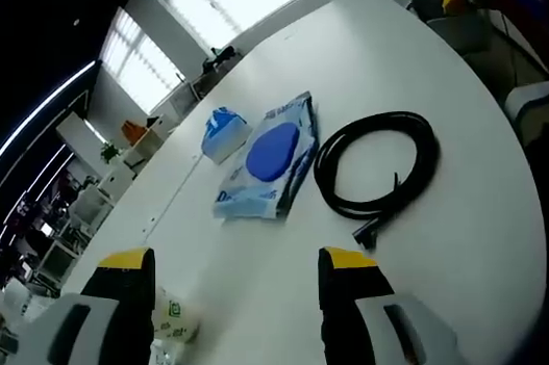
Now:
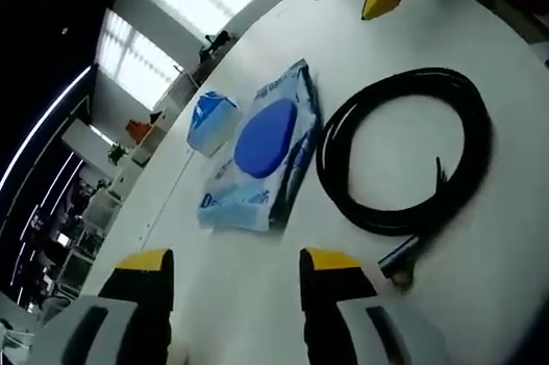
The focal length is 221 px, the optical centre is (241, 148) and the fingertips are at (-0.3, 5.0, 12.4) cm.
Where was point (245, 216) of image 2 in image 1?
[257, 208]
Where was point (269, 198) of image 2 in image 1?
[276, 195]
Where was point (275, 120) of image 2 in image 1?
[281, 138]
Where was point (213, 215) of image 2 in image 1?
[228, 207]
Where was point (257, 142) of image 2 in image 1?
[266, 154]
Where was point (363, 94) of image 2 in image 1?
[350, 126]
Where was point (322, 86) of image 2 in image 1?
[321, 115]
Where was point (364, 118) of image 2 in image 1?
[350, 143]
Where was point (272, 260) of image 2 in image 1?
[278, 243]
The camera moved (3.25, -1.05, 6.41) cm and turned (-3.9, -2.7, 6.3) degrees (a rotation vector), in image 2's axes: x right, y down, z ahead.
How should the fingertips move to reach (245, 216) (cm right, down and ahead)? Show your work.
Same point in image 1: (257, 208)
Lens distortion: small
Without the rotation = (257, 208) rotated by (3.9, 2.7, -6.3) degrees = (273, 190)
Disparity in x = 273 − 245 = 28 px
Pixels from centre = 273 − 241 = 32 px
Depth = (focal length × move right − pixels from centre × move ahead) / disparity = (221 × 3.25 − 32 × 6.41) / 28 = (718.25 − 205.12) / 28 = 513.13 / 28 = 18.3 cm
Right of the camera ≈ 0.4 cm
Down from the camera ≈ 5.9 cm
Offset = (right, down, depth) − fingertips = (0.4, 5.9, 18.3) − (-0.3, 5.0, 12.4) = (0.7, 0.9, 5.9) cm
Is that point where the fingertips would close? no
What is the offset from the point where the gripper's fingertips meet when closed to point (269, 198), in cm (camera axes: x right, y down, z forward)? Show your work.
Same point in image 1: (276, 195)
Lens distortion: small
Without the rotation = (276, 195) rotated by (3.9, 2.7, -6.3) degrees = (290, 175)
Disparity in y = 175 − 198 = -23 px
Pixels from centre = 175 − 148 = 27 px
Depth = (focal length × move down − pixels from centre × move ahead) / disparity = (221 × (-1.05) − 27 × 6.41) / (-23) = (-232.05 − 173.07) / (-23) = -405.12 / (-23) = 17.6 cm
Right of the camera = (x − centre x) × depth / focal length = (269 − 241) × 17.6 / 221 = 2.2 cm
Down from the camera = (y − centre y) × depth / focal length = (198 − 148) × 17.6 / 221 = 4.0 cm
Offset = (right, down, depth) − fingertips = (2.2, 4.0, 17.6) − (-0.3, 5.0, 12.4) = (2.5, -1.0, 5.2) cm
Is that point where the fingertips would close? no
